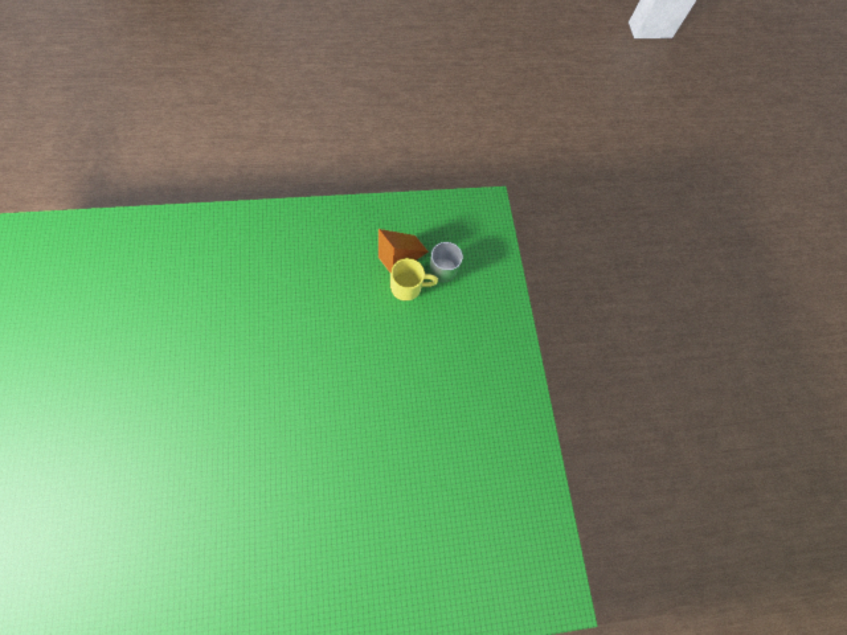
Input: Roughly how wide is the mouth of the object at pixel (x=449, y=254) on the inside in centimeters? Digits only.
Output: 6.6
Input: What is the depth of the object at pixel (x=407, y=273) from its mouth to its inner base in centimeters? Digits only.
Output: 6.6
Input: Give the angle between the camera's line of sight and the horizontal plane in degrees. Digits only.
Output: 69
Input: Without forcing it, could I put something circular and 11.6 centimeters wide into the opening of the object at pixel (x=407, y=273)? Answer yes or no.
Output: No
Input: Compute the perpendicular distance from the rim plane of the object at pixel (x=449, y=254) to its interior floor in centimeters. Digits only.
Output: 6.9
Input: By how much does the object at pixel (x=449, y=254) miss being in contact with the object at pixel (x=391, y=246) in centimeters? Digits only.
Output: 2.6
